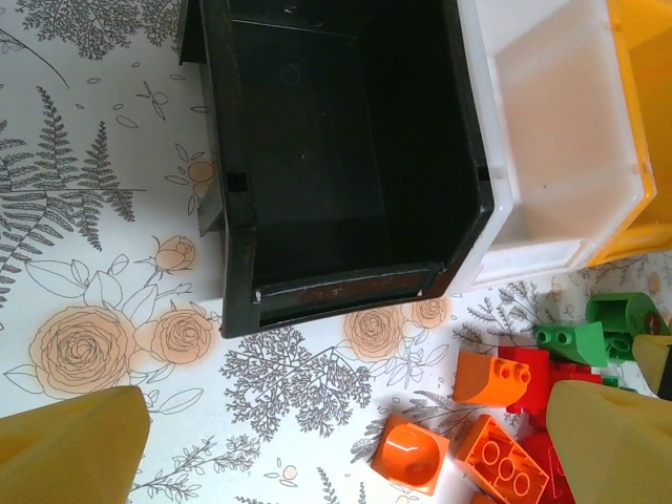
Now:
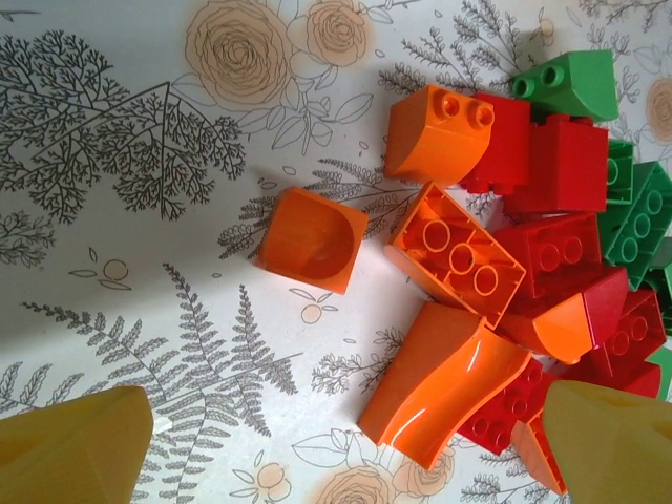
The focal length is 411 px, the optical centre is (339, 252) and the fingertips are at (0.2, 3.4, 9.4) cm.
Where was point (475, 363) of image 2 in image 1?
out of view
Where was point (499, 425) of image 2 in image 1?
out of view
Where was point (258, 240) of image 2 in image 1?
[374, 449]
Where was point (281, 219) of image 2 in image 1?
[393, 439]
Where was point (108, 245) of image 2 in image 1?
[288, 455]
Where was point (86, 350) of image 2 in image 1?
out of view
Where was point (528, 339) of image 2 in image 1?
out of view
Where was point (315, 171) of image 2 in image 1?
[411, 399]
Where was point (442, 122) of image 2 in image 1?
[499, 381]
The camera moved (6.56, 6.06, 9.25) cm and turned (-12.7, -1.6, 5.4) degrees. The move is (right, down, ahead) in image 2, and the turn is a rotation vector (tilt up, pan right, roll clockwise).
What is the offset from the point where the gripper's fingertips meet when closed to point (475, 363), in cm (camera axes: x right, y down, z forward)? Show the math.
In image 1: out of view, so can't triangulate
Depth by eye ≈ 16.4 cm
Right of the camera = (x − centre x) × depth / focal length = (475 − 339) × 16.4 / 411 = 5.4 cm
Down from the camera = (y − centre y) × depth / focal length = (363 − 252) × 16.4 / 411 = 4.4 cm
From the fingertips = (right, down, depth) − fingertips = (5.4, 4.4, 16.4) − (0.2, 3.4, 9.4) = (5.2, 1.0, 7.0) cm
Between the fingers? no
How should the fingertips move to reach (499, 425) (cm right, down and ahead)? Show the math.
In image 1: out of view, so can't triangulate
Depth by eye ≈ 18.2 cm
Right of the camera ≈ 7.2 cm
Down from the camera ≈ 7.8 cm
From the fingertips = (right, down, depth) − fingertips = (7.2, 7.8, 18.2) − (0.2, 3.4, 9.4) = (7.0, 4.4, 8.8) cm
Between the fingers? no
